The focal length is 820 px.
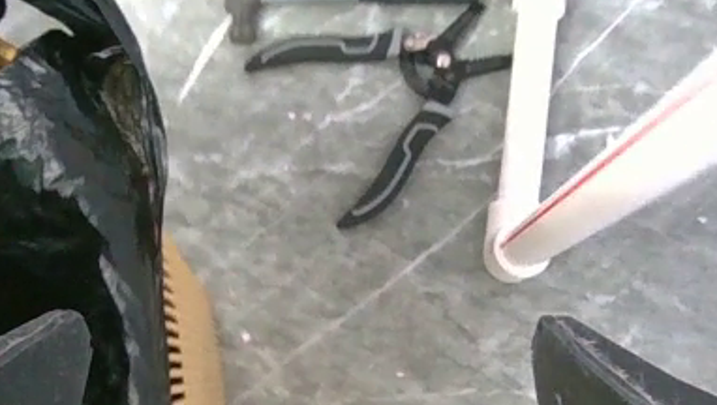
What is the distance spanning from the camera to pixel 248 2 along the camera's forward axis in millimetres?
536

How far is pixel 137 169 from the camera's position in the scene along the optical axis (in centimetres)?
21.8

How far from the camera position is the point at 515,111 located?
51.6cm

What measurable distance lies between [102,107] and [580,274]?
0.374 meters

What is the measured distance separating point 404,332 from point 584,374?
0.393 m

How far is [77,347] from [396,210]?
385 mm

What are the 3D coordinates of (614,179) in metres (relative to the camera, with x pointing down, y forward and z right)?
(-0.008, 0.286, 0.089)

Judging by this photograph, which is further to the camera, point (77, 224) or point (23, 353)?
point (77, 224)

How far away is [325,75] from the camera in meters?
0.538

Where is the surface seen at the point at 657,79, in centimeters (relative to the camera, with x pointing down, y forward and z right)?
(-8.1, 54.6, 19.8)

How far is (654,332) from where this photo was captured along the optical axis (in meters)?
0.513

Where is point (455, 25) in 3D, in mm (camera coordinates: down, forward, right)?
(-116, 541, 63)

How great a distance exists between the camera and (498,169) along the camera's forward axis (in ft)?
1.738

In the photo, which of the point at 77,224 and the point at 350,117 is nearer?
the point at 77,224

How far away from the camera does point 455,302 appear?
0.512 m

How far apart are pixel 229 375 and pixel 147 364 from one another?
0.307 meters

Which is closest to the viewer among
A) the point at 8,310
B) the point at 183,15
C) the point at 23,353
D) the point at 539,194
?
the point at 23,353

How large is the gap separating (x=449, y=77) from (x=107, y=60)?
1.125 ft

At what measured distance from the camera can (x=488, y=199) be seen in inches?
20.69

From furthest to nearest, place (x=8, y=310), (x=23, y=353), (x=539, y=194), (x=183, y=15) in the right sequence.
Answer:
1. (x=183, y=15)
2. (x=539, y=194)
3. (x=8, y=310)
4. (x=23, y=353)

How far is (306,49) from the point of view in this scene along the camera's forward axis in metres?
0.534

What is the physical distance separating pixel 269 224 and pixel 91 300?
0.313 meters

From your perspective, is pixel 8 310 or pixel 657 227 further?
pixel 657 227
